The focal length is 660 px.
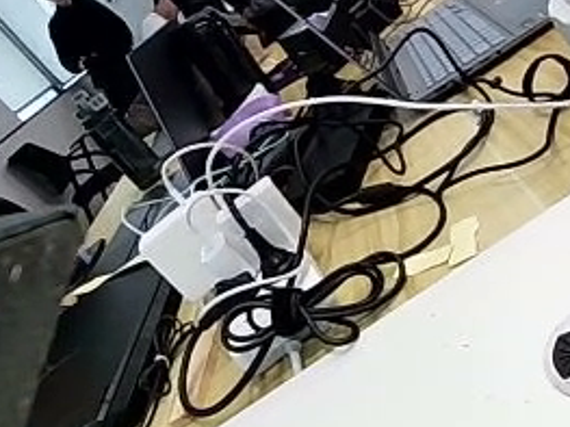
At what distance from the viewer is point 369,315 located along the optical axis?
0.469 metres

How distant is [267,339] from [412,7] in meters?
0.830

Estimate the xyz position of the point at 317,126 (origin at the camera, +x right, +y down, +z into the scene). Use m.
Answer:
(0.040, -0.105, 0.792)

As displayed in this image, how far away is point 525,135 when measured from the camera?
1.702 ft

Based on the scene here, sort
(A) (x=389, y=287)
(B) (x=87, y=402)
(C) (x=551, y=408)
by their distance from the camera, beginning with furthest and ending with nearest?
1. (B) (x=87, y=402)
2. (A) (x=389, y=287)
3. (C) (x=551, y=408)

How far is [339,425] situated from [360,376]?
0.034 m

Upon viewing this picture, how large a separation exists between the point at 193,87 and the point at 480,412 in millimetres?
811

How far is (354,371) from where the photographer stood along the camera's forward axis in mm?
419

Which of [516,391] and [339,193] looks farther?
[339,193]

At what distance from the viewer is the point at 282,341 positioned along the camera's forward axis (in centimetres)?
49.1

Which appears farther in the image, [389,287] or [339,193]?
[339,193]

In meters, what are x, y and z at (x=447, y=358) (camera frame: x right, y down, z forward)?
(0.092, 0.082, 0.369)

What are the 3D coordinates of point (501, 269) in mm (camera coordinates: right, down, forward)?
(133, 35, 394)

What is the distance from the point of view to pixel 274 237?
1.821 feet

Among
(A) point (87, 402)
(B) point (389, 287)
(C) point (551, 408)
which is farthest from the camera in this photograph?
(A) point (87, 402)

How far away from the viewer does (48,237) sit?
9.0cm

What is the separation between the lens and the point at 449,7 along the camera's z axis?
0.916m

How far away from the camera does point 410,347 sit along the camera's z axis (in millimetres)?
397

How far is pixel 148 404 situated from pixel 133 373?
1.30 inches

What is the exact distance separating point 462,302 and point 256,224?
0.694 feet

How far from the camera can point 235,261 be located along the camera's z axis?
1.855 feet

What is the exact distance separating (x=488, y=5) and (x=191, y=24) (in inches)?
19.31
